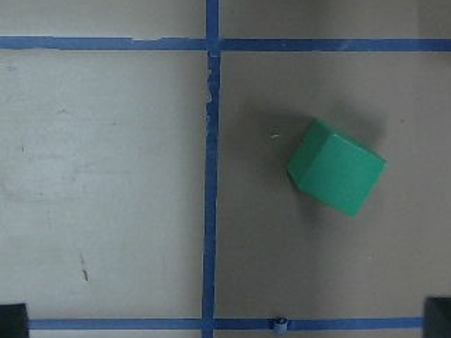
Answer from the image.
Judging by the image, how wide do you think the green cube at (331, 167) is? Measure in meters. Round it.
A gripper closing on the green cube at (331, 167) needs an opening of about 0.06 metres.
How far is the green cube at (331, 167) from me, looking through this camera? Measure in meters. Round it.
In camera coordinates, the green cube at (331, 167) has a depth of 0.47 metres.
